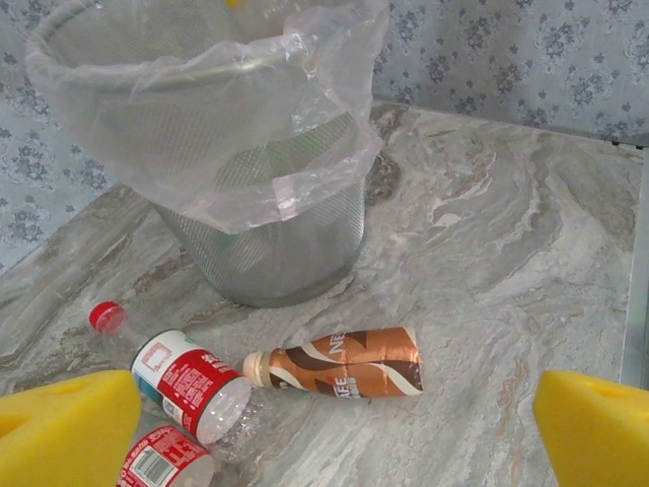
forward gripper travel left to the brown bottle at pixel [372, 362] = 19 centimetres
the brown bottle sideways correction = right 3 centimetres
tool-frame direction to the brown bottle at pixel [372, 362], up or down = down
